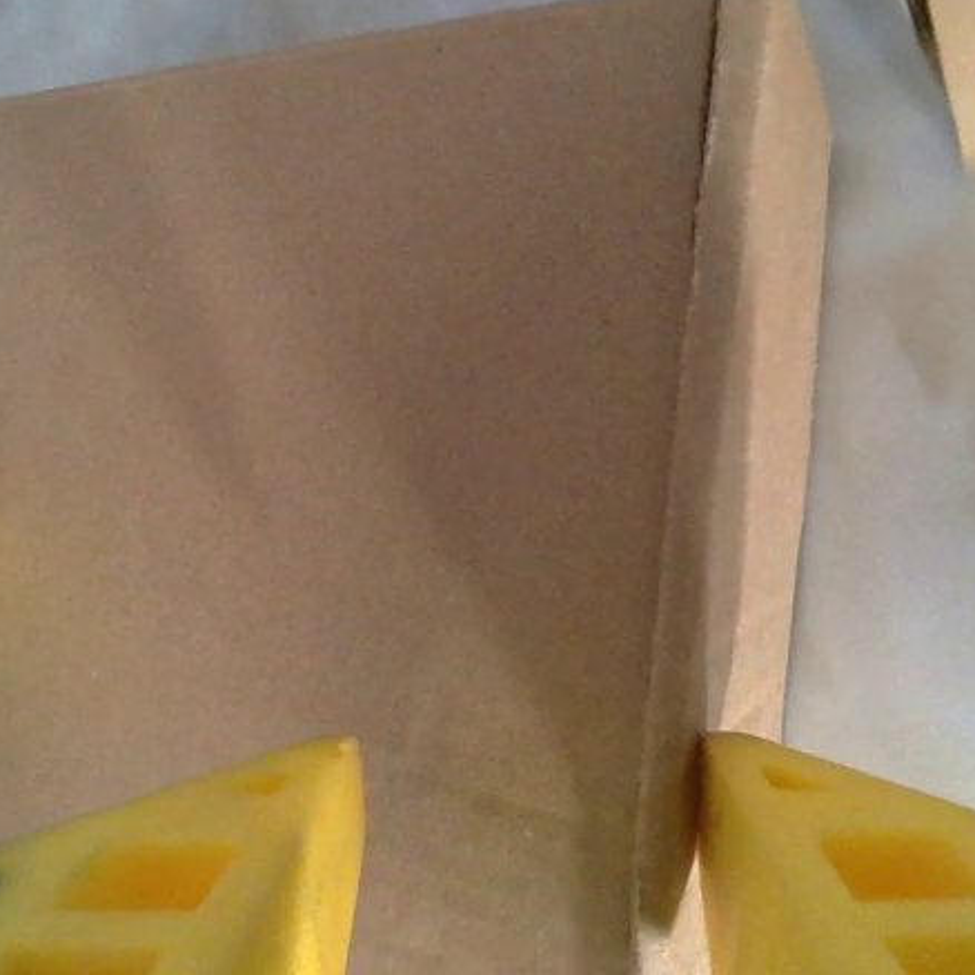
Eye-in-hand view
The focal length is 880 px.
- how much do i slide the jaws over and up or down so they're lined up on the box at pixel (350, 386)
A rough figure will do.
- 2 centimetres left and 3 centimetres up
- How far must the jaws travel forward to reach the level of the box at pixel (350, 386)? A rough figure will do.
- 3 centimetres
